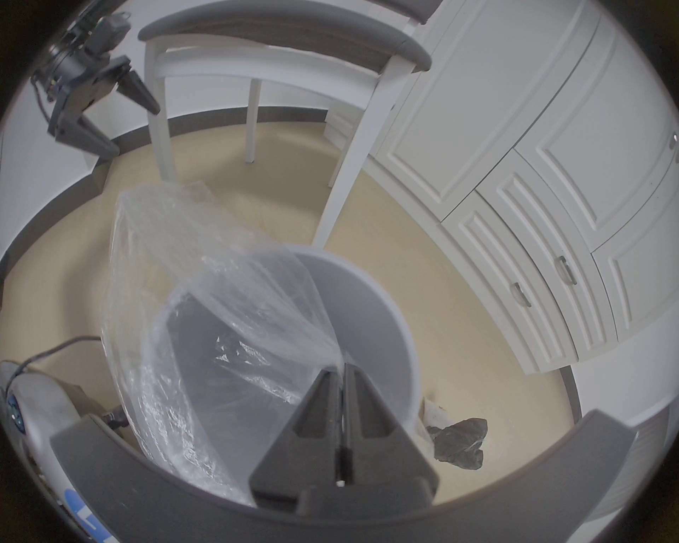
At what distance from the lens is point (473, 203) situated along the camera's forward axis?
0.517 metres

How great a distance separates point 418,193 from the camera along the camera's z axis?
0.658m

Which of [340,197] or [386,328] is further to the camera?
[340,197]

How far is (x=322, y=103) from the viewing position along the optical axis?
2.889ft

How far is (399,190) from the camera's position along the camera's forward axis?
72.2 centimetres

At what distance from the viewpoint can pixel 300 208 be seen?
1.783 feet

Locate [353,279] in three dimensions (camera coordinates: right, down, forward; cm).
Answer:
(1.3, 0.8, 18.6)

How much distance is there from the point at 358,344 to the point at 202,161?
2.555 feet

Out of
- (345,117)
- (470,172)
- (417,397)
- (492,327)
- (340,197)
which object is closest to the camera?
(417,397)

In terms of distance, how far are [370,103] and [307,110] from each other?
107.0cm

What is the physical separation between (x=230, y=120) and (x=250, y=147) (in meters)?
0.429

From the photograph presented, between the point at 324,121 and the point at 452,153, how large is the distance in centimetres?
90.5

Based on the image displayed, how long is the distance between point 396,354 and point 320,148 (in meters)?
0.938

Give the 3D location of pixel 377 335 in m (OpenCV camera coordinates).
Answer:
(0.041, 0.069, 0.192)

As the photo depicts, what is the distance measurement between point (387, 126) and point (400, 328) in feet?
2.588

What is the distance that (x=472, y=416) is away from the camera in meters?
0.377

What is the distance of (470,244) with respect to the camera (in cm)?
58.3

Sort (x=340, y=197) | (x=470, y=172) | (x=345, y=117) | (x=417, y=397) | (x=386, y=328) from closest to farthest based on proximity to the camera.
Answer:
1. (x=417, y=397)
2. (x=386, y=328)
3. (x=340, y=197)
4. (x=470, y=172)
5. (x=345, y=117)

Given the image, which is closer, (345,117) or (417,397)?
(417,397)

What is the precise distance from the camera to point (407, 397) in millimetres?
142

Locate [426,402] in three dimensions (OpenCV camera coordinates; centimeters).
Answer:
(20.7, 31.3, 35.9)

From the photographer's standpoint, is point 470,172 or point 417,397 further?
point 470,172

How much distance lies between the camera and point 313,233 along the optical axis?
511mm
